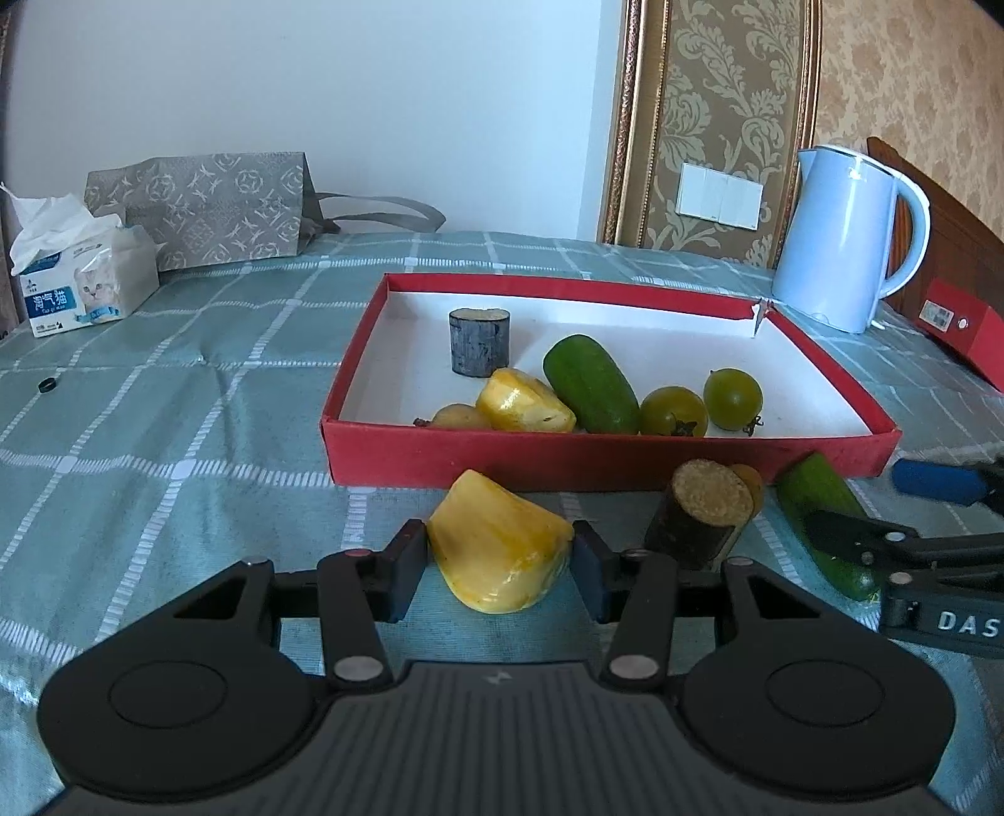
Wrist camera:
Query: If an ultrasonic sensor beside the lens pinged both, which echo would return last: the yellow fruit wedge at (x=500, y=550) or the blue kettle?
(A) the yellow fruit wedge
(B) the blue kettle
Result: (B) the blue kettle
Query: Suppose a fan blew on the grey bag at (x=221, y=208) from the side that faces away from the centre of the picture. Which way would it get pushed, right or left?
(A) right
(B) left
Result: (A) right
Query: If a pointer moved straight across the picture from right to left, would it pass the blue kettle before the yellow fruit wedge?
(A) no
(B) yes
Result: (B) yes
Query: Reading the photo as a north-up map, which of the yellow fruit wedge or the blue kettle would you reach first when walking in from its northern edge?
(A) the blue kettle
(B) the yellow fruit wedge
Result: (A) the blue kettle
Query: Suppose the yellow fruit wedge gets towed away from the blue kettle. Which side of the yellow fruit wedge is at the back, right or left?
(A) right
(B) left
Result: (A) right
